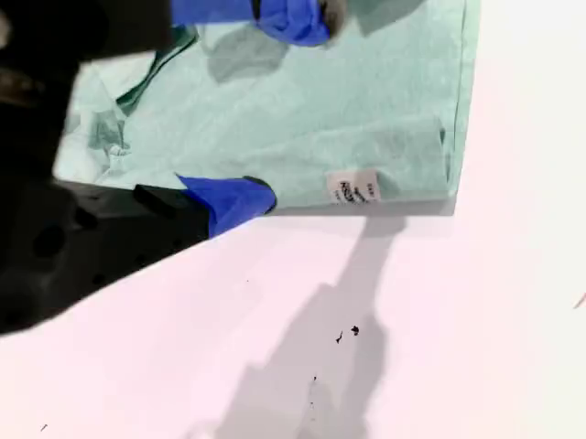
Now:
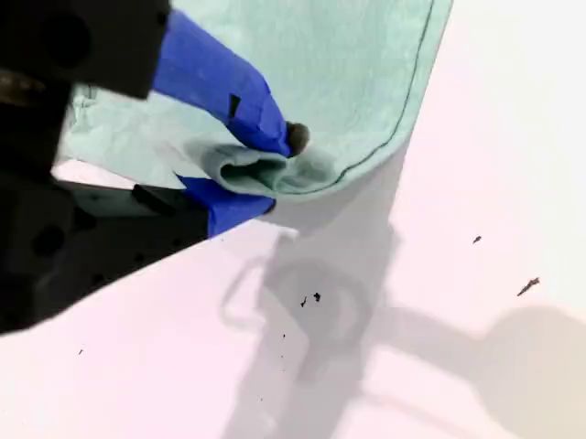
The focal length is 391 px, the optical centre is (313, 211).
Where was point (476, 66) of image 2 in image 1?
[509, 114]
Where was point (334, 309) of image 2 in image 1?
[380, 337]
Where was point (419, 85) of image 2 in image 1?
[462, 129]
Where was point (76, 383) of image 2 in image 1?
out of view
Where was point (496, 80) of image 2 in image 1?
[528, 122]
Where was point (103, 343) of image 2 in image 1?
[77, 417]
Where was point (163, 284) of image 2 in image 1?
[175, 333]
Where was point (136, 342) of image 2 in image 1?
[123, 410]
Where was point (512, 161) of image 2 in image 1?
[552, 179]
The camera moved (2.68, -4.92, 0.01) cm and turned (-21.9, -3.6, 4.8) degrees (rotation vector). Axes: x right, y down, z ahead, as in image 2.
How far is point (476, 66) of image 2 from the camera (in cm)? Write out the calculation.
Match in image 1: (509, 114)
Lens distortion: too large to triangulate
Estimated depth ≈ 11.4 cm
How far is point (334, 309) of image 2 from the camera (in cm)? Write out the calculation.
Match in image 1: (380, 337)
Lens distortion: too large to triangulate
Estimated depth ≈ 14.7 cm
